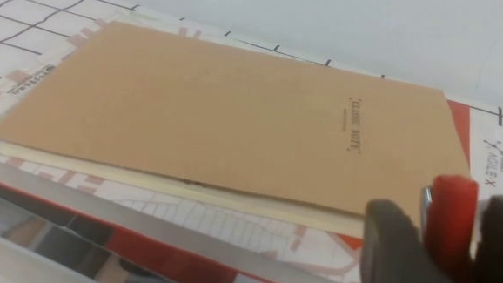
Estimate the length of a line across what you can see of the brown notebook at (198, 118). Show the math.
Physical span ≈ 21.0 cm
Edges: (40, 85), (464, 174)
Span in pixels = √((464 - 40)² + (174 - 85)²) = 433 px
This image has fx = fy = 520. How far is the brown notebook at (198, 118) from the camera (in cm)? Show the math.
Depth = focal length × physical span / span in pixels = 520 × 21.0 / 433 = 25.2 cm
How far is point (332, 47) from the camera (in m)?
0.449
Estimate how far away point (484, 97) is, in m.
0.434
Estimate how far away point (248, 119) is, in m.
0.262
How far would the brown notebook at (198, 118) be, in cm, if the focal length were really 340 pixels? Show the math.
Depth = focal length × physical span / span in pixels = 340 × 21.0 / 433 = 16.5 cm
